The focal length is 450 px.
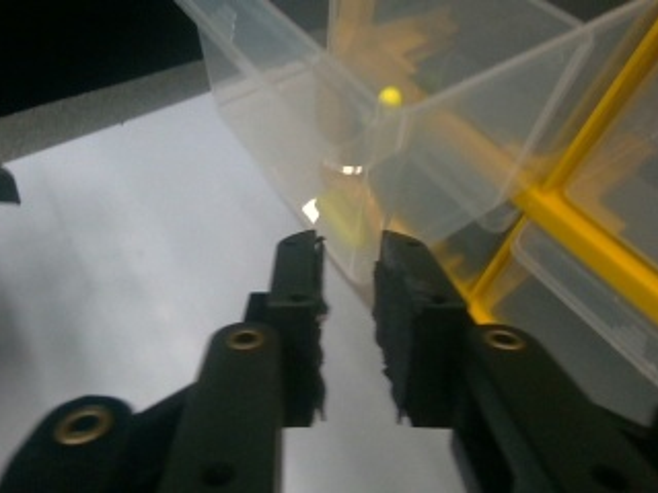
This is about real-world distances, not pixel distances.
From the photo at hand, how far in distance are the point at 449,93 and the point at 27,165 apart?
1.162 feet

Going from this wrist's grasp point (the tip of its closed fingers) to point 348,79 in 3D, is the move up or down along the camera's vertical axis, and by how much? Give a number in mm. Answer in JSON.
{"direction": "up", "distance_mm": 42}

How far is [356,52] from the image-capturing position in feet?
0.76

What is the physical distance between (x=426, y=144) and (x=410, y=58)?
0.399 ft

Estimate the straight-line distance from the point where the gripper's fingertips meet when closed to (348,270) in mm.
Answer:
46

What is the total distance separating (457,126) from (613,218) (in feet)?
0.33

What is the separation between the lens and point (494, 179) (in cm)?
15.3

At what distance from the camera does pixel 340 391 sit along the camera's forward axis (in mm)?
254

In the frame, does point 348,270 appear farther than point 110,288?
No

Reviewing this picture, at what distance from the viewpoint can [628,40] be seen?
12.8cm

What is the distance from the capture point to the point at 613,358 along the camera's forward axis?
19.6cm

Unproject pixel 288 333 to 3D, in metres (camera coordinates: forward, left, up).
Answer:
(0.076, 0.007, -0.015)

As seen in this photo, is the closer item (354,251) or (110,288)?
(354,251)

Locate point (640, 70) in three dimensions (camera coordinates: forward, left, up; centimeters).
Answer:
(14.0, -9.4, 5.3)

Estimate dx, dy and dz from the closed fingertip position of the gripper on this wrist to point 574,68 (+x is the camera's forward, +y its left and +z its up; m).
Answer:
(0.011, -0.064, 0.054)

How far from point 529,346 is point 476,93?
0.06 meters

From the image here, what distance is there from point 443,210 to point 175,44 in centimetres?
123.7

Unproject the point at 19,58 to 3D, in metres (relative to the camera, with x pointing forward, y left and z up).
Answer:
(0.984, 0.715, 0.435)

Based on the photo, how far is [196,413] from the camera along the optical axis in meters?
0.05

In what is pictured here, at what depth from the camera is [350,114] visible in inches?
3.94

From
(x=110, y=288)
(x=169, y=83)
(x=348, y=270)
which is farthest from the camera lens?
(x=169, y=83)

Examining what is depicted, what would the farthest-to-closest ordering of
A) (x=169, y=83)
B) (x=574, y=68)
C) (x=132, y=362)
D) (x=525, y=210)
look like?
(x=169, y=83) → (x=132, y=362) → (x=525, y=210) → (x=574, y=68)

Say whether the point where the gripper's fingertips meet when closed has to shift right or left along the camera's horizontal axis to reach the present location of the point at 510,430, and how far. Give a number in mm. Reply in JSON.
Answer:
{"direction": "right", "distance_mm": 20}

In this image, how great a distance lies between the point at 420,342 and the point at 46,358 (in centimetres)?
25.5

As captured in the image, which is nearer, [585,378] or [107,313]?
[585,378]

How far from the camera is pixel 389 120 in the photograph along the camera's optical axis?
93 millimetres

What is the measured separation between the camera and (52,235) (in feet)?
0.98
